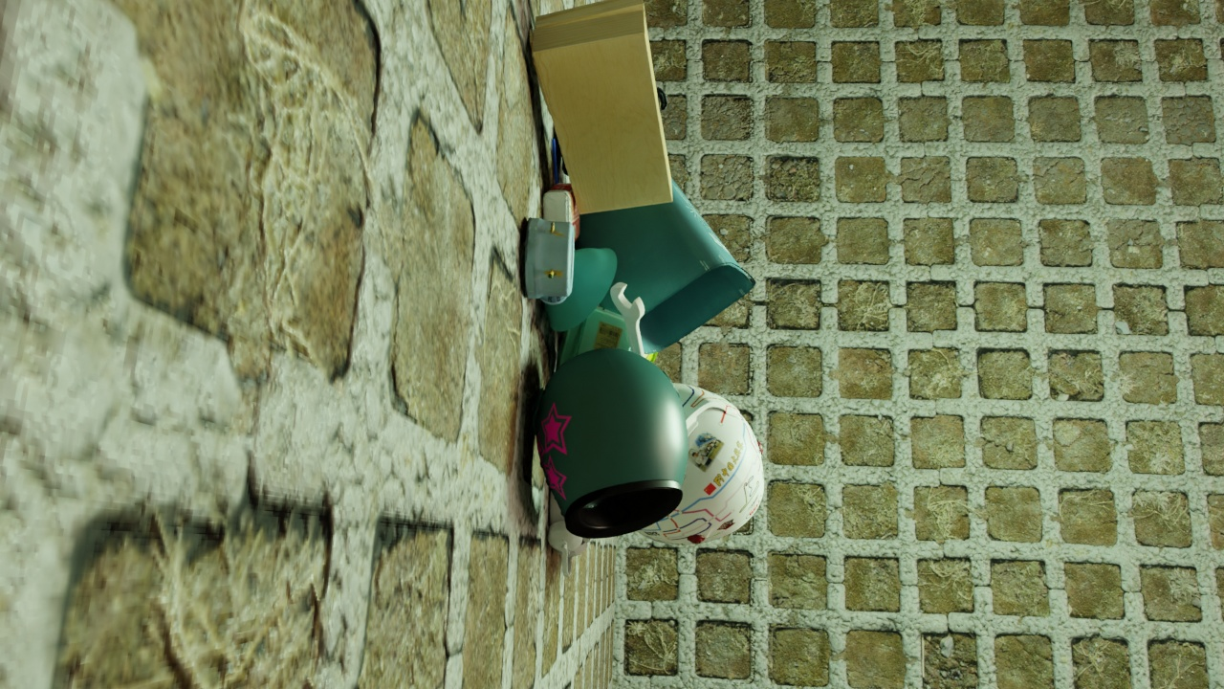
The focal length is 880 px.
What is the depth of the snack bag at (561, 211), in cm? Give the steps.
Edges: (564, 183), (576, 240)
Physical size parallel to the image plane ≈ 7.6 cm
Size in pixels = √((576 - 564)² + (240 - 183)²) = 58 px
Depth = focal length × physical size / size in pixels = 880 × 7.6 / 58 = 115.3 cm
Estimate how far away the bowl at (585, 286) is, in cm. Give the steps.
Edges: (605, 248), (559, 332)
Physical size parallel to the image plane ≈ 11.7 cm
Size in pixels = √((605 - 559)² + (332 - 248)²) = 96 px
Depth = focal length × physical size / size in pixels = 880 × 11.7 / 96 = 107.2 cm
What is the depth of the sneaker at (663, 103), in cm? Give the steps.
Edges: (552, 169), (666, 93)
Physical size parallel to the image plane ≈ 19.7 cm
Size in pixels = √((666 - 552)² + (169 - 93)²) = 137 px
Depth = focal length × physical size / size in pixels = 880 × 19.7 / 137 = 126.5 cm
